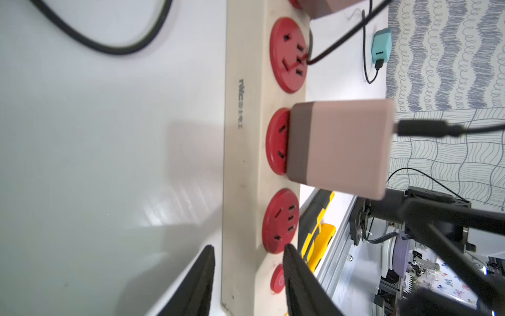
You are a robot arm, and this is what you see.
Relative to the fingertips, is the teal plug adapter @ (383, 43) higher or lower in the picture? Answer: Higher.
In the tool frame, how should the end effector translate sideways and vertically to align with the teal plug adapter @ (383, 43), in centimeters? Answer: 24.9 centimetres to the right / 11.2 centimetres up.
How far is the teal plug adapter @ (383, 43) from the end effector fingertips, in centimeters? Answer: 41.9 centimetres.
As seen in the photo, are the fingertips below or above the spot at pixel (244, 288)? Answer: Above.
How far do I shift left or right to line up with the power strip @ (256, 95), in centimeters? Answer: 0.3 centimetres to the right.
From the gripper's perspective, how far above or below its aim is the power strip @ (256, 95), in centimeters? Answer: 7.3 centimetres up.
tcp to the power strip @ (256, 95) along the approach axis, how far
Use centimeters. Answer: 2.6 centimetres.
